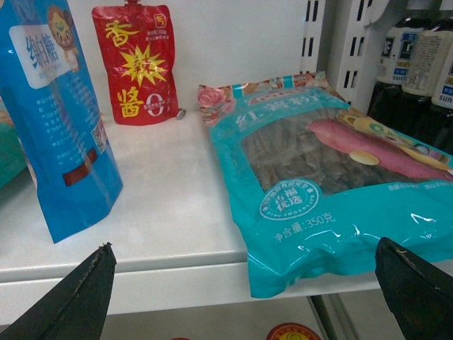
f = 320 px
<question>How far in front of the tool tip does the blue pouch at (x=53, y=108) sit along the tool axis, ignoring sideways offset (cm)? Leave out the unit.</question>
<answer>12.3</answer>
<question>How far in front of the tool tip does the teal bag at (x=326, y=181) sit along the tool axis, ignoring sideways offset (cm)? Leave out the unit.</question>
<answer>12.3</answer>
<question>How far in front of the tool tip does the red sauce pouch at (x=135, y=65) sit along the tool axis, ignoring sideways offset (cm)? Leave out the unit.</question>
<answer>36.9</answer>
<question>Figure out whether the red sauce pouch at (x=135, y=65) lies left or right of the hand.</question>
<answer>left</answer>
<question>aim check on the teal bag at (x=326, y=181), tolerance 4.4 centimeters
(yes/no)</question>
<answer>no</answer>
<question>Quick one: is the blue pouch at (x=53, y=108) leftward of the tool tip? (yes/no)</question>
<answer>yes</answer>
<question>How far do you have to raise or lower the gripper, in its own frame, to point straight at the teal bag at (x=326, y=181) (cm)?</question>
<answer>4.1 down</answer>
